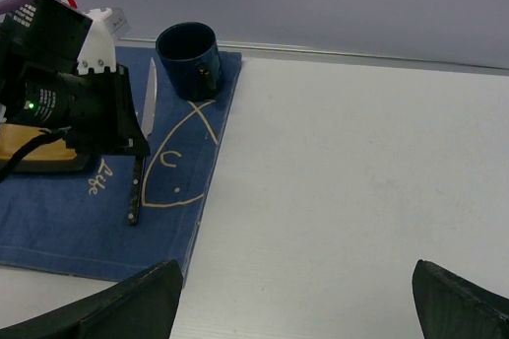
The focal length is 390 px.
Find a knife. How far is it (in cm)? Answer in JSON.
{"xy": [152, 86], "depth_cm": 54.0}
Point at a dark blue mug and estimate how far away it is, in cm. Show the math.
Pixel: (186, 47)
Opposite edges: (182, 23), (196, 99)
Size in pixels = sqrt((196 - 182)^2 + (99 - 23)^2) = 77 px
Physical size: about 11.3 cm
Depth = focal length * physical size / size in pixels = 390 * 11.3 / 77 = 57.2 cm
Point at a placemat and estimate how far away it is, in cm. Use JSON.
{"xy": [57, 222], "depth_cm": 50.9}
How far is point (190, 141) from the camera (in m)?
0.572
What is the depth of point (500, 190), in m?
0.513
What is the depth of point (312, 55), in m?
0.671
